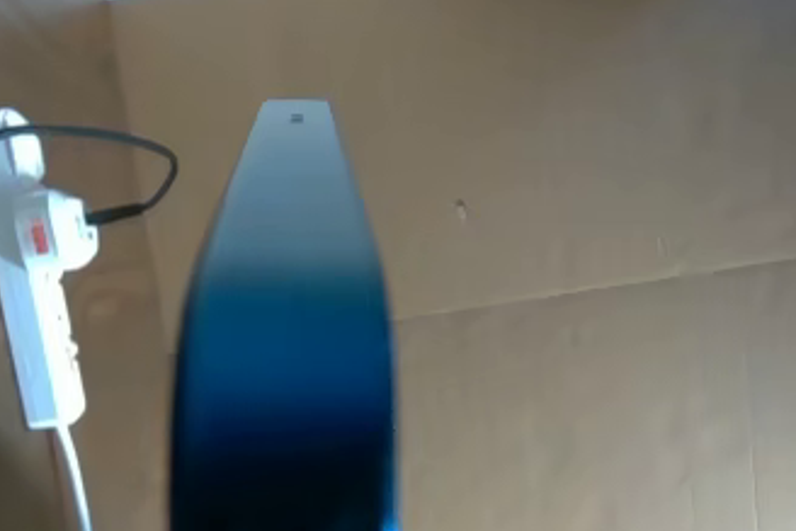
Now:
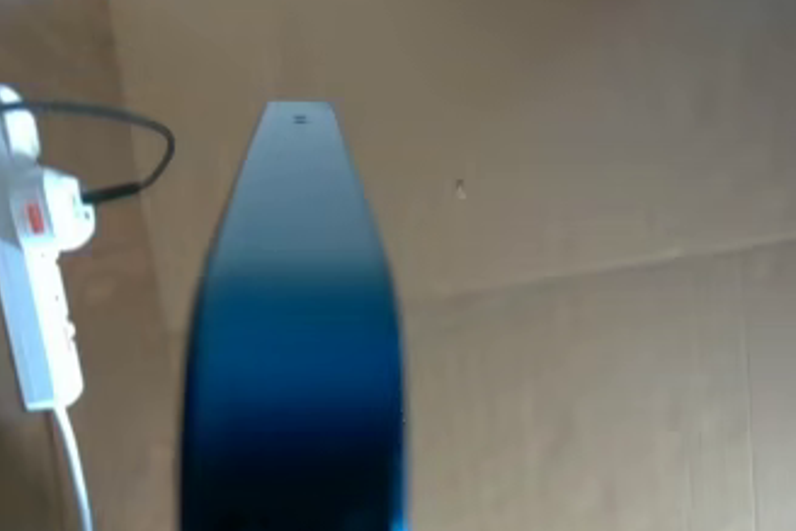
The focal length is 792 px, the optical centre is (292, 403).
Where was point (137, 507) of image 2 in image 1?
[138, 526]
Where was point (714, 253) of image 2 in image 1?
[714, 272]
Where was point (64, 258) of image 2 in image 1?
[67, 278]
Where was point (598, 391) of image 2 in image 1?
[599, 410]
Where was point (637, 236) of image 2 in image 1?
[636, 255]
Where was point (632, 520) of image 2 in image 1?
out of view
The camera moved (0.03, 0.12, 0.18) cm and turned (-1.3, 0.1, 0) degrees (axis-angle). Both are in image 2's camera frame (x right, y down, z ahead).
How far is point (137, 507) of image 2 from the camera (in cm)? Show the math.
Same point in image 1: (138, 526)
Lens distortion: small
Corrected for the turn = (138, 526) rotated by (1.3, -0.1, 0) degrees = (137, 508)
Parallax in y = 508 - 507 = 1 px, too small to triangulate
Estimated depth ≈ 74.7 cm
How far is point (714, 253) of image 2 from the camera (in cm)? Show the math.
Same point in image 1: (714, 272)
Lens distortion: small
Corrected for the turn = (714, 272) rotated by (1.3, -0.1, 0) degrees = (714, 254)
Parallax in y = 254 - 253 = 1 px, too small to triangulate
Estimated depth ≈ 88.8 cm
